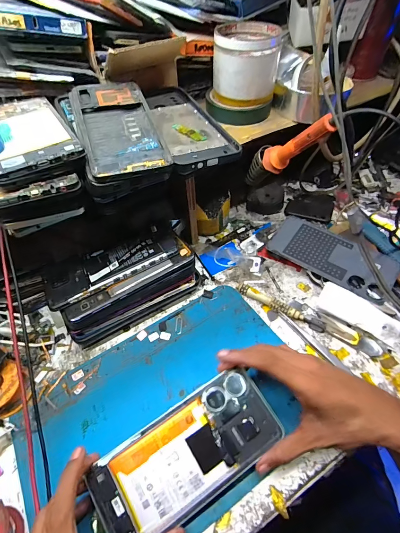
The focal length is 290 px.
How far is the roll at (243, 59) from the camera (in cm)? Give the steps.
Opposite edges: (246, 21), (246, 106)
Physical size ≈ 11.2 cm
Apparent size = 106 − 21 = 85 px
Depth = focal length × physical size / apparent size = 290 × 11.2 / 85 = 38.2 cm
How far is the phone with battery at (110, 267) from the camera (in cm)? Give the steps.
Opposite edges: (45, 294), (174, 232)
Physical size ≈ 17.0 cm
Apparent size = √((174 − 45)² + (294 − 232)²) = 143 px
Depth = focal length × physical size / apparent size = 290 × 17.0 / 143 = 34.5 cm
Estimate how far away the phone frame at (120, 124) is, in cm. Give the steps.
Opposite edges: (109, 82), (128, 173)
Physical size ≈ 9.5 cm
Apparent size = √((128 − 109)² + (173 − 82)²) = 93 px
Depth = focal length × physical size / apparent size = 290 × 9.5 / 93 = 29.6 cm
